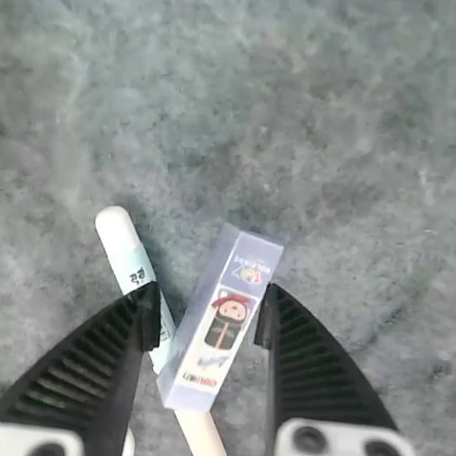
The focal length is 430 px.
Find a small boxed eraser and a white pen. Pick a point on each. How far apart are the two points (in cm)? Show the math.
Small boxed eraser: at (229, 292), depth ≈ 13.1 cm
White pen: at (125, 251), depth ≈ 14.1 cm
Difference in the image plane ≈ 3.6 cm
Depth difference = 14.1 − 13.1 = 1.0 cm
Total distance = √(difference in the image plane² + depth difference²) = √(3.6² + 1.0²) = 3.7 cm
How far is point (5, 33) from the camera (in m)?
0.126
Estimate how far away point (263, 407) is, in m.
0.169
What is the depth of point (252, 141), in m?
0.134
